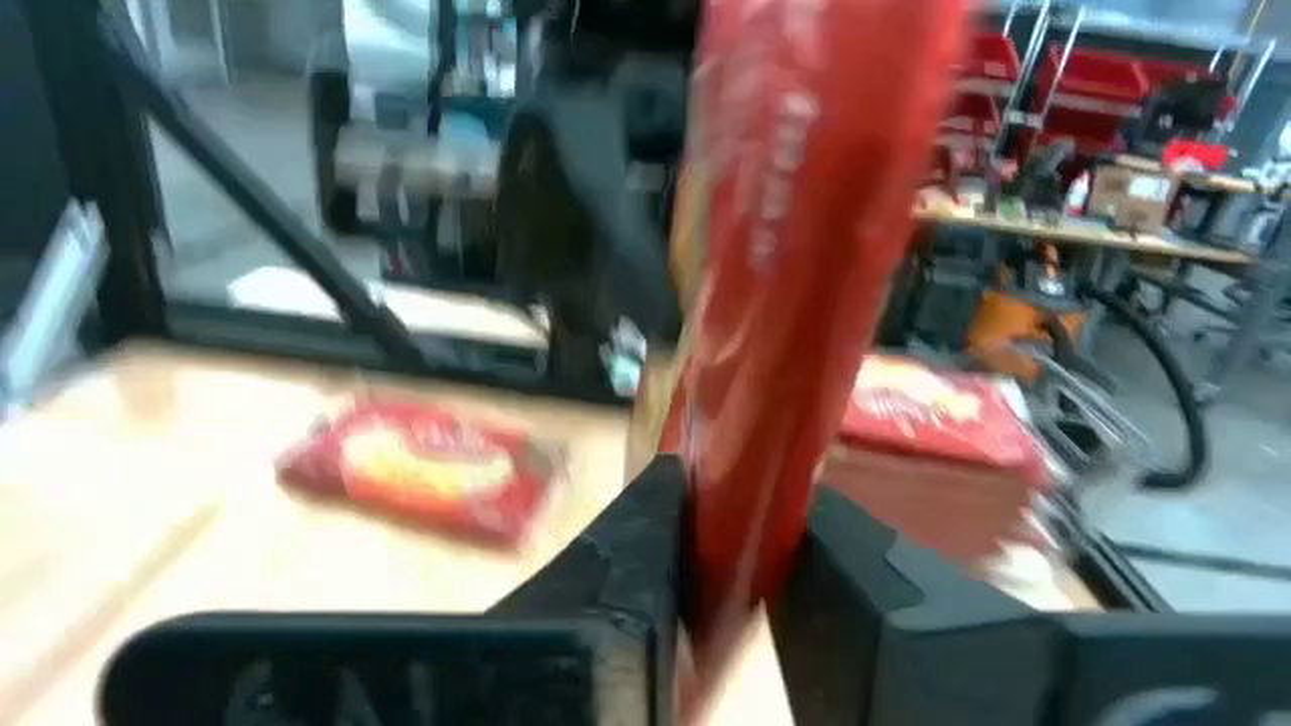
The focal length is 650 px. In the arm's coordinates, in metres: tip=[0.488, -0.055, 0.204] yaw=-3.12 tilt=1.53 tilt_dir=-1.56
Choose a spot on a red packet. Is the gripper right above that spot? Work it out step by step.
Red packet: pixel (797, 303)
Going straight down, the gripper lands: below the image
Gap right in the image ≈ -0.001 m
Gap up in the image ≈ -0.032 m (measured in the arm's xy plane; from this camera angle, the point appears above the landing spot)
Image right, in the arm's axes = (cos(yaw), sin(yaw)) = (cos(-3.12), sin(-3.12)) = (-1.000, -0.022)
Image up, in the arm's axes = (-sin(yaw), cos(yaw)) = (0.022, -1.000)
Move = gap right · image right + gap up · image up = -0.001 · (-1.000, -0.022) + (-0.032) · (0.022, -1.000) = (0.000, 0.032) m
Goal = tip + move = (0.488, -0.055) + (0.000, 0.032) = (0.488, -0.023) m
Length of the move = √(0.000² + 0.032²) = 0.032 m
Lined up (within 0.02 m)? 0.032 ≥ 0.02, so no
